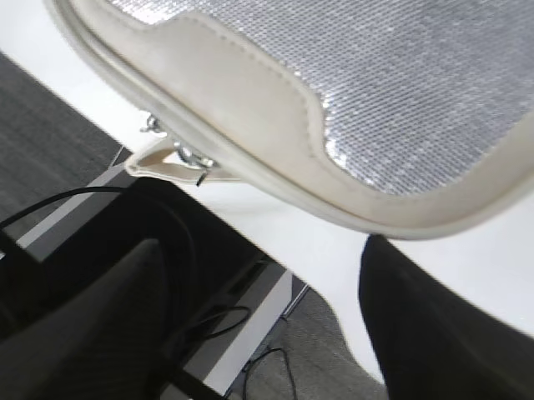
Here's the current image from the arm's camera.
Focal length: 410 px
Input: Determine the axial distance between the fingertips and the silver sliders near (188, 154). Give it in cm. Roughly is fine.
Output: 4 cm
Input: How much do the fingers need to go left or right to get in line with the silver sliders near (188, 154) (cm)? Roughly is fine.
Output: 3 cm to the left
